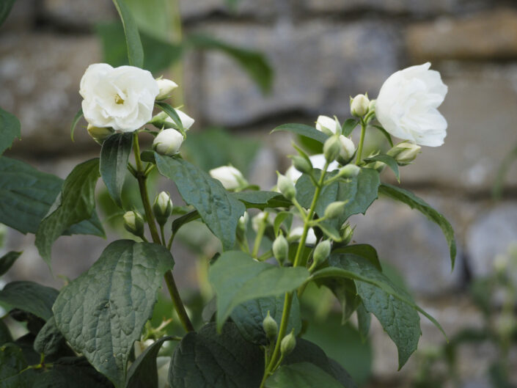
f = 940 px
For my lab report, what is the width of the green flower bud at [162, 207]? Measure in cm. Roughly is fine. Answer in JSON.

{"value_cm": 1}

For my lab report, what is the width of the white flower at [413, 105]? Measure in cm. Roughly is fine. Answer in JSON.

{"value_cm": 4}

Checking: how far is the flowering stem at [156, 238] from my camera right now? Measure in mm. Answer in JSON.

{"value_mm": 427}

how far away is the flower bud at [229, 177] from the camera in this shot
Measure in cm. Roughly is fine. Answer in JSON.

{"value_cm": 50}

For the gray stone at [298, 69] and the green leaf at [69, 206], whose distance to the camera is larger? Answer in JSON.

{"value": "gray stone"}

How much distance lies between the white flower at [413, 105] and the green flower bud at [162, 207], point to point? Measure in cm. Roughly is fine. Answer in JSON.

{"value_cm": 13}

